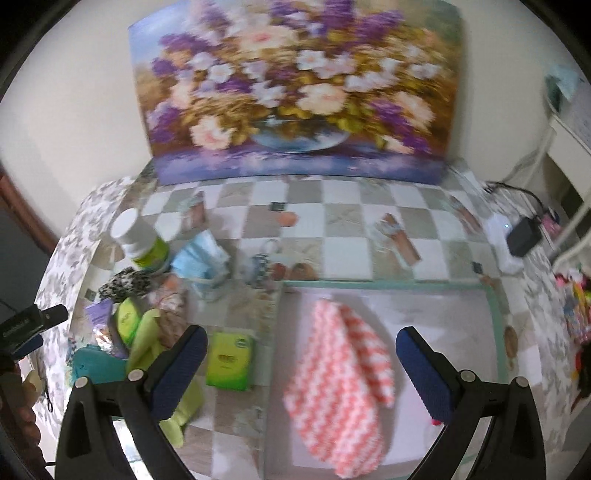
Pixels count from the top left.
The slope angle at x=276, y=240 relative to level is 0°.
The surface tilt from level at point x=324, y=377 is 14°.
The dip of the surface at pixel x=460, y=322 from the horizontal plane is 1°.
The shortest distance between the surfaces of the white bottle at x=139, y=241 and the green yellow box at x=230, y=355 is 14.0 centimeters.
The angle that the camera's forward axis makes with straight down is 36°.
